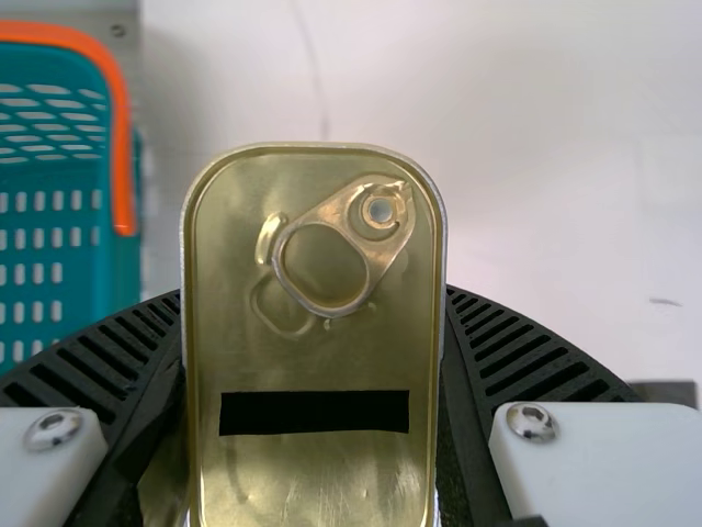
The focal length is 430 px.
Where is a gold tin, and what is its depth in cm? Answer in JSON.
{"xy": [313, 244], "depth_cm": 9.1}
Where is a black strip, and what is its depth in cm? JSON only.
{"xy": [249, 412], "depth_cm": 9.2}
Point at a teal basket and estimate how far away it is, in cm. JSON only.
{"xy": [69, 271], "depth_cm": 41.9}
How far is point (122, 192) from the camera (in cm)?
22.7
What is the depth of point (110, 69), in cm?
23.8
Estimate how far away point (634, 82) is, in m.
0.319
